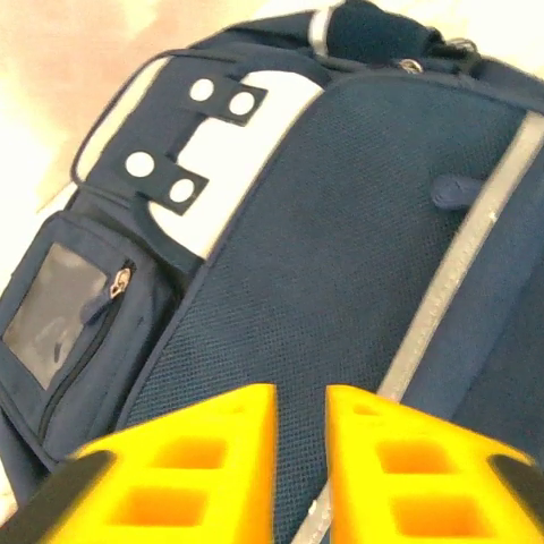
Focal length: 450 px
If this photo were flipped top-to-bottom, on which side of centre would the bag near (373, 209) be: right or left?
right
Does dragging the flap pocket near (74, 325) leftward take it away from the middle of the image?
yes
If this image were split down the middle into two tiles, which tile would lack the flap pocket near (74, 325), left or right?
right
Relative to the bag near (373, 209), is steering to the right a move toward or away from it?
toward
